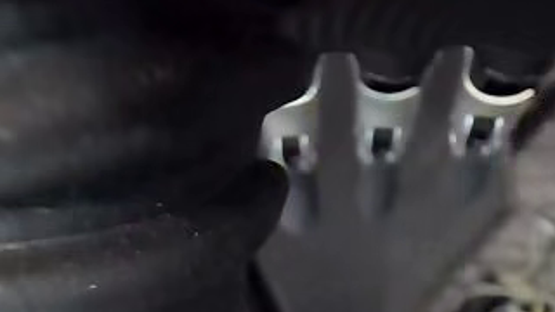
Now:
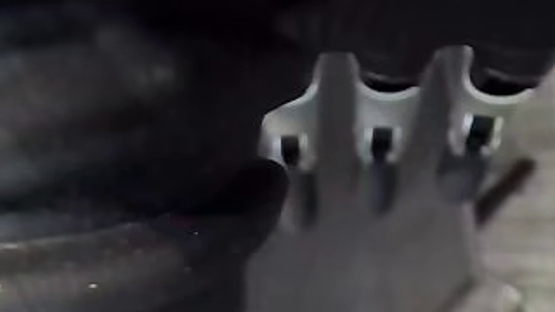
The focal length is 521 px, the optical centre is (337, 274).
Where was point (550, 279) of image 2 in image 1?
out of view
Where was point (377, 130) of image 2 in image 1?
on the gripper
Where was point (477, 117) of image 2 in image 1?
on the gripper
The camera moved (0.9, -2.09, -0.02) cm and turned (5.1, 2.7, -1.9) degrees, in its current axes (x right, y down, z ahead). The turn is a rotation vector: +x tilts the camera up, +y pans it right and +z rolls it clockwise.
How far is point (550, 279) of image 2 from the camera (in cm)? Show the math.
Match in image 1: out of view, so can't triangulate
Depth ≈ 80.8 cm
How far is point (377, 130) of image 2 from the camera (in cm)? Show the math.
Match in image 1: it moves with the camera, so can't triangulate
Depth ≈ 15.9 cm
